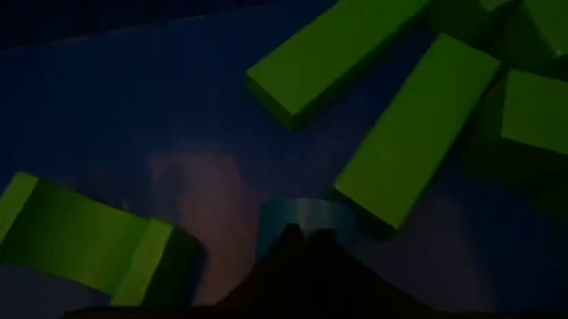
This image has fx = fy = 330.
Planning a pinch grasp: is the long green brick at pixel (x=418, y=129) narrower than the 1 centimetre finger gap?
No.

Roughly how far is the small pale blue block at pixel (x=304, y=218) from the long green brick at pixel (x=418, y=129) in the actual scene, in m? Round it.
0.05 metres.

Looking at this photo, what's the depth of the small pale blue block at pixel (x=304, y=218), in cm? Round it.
10 centimetres.

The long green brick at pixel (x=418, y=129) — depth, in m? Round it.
0.11 metres.

